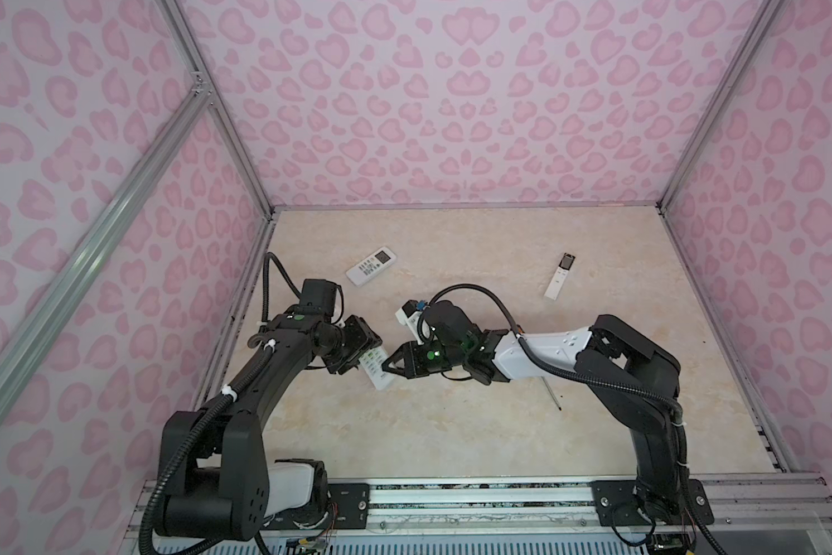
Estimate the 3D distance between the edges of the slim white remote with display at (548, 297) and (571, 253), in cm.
14.5
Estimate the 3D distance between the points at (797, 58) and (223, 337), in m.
1.37
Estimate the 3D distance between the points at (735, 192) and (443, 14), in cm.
79.4
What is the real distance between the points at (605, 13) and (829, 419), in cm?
89.0
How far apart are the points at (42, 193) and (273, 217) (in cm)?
64.0
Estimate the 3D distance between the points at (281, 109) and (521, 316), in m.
0.76
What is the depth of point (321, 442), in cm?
82.4
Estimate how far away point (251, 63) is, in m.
0.93
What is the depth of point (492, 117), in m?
1.05
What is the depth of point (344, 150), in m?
1.12
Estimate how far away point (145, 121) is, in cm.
78.4
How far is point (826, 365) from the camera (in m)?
0.77
